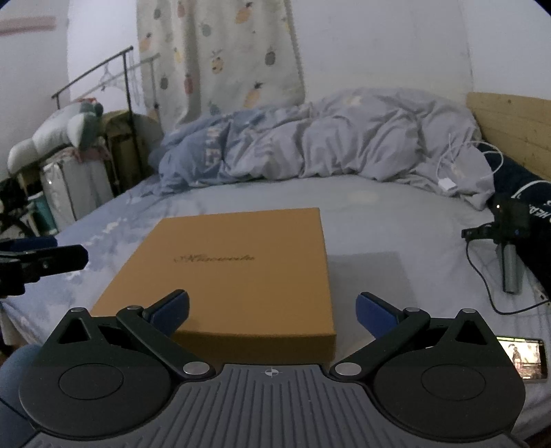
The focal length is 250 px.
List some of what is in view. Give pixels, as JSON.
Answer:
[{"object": "lit phone", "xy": [527, 358]}]

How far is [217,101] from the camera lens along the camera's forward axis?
1.464 m

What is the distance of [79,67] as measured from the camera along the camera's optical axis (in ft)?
4.837

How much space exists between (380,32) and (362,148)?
82.6 centimetres

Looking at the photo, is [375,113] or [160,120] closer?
[375,113]

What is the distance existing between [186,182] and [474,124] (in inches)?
51.25

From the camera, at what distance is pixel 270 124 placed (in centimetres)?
128.2

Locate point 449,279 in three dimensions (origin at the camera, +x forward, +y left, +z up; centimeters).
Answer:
(38.8, -32.4, -8.9)

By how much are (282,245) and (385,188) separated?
2.002ft

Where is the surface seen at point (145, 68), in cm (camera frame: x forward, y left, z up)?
(141.3, 90.4, 115.3)

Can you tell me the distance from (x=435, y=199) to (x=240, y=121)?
41.70 inches

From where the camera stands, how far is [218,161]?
1.073 metres

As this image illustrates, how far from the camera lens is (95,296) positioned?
17.65 inches

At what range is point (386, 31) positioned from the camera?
102.1 cm

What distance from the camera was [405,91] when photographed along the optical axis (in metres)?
1.004

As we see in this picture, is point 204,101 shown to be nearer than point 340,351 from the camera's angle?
No

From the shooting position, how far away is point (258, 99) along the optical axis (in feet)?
4.584

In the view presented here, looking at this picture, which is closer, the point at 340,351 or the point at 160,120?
the point at 340,351
